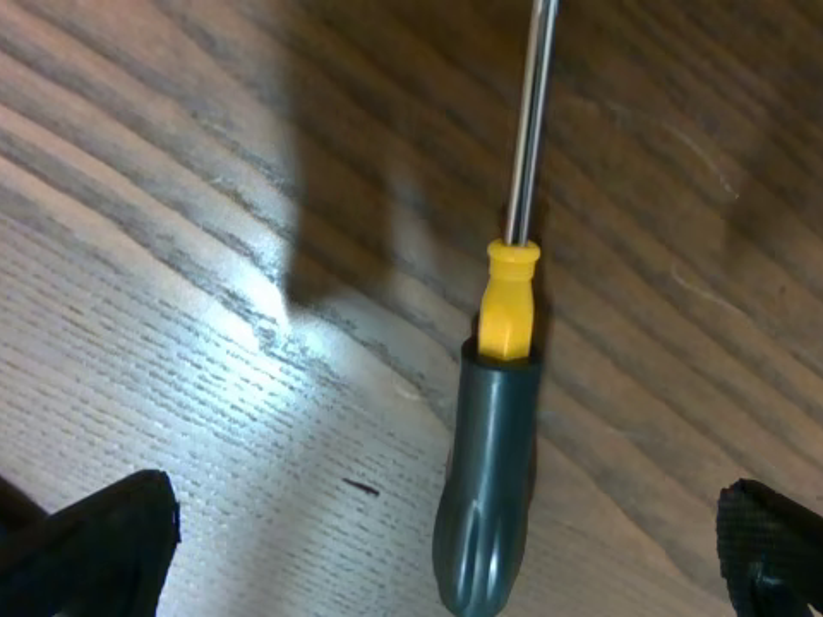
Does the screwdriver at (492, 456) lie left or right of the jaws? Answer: right
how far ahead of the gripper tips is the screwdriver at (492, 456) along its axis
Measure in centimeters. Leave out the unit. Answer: 2.9
